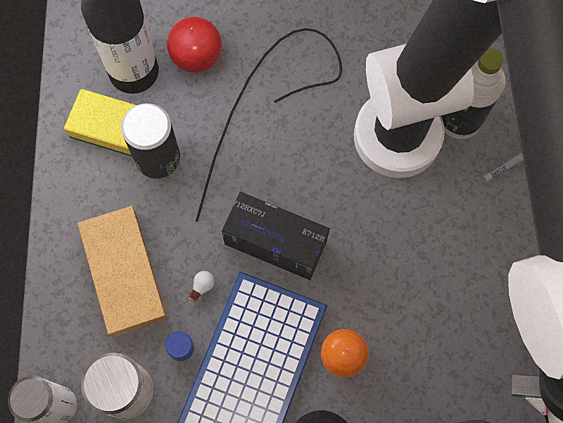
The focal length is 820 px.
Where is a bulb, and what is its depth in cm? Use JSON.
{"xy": [201, 285], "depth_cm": 111.6}
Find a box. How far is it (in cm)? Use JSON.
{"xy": [275, 235], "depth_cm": 109.1}
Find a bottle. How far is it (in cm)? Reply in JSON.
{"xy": [483, 97], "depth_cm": 108.3}
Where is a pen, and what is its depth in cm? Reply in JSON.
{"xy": [503, 167], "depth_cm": 118.8}
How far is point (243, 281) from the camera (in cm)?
112.8
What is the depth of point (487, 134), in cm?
121.5
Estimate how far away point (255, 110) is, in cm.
122.2
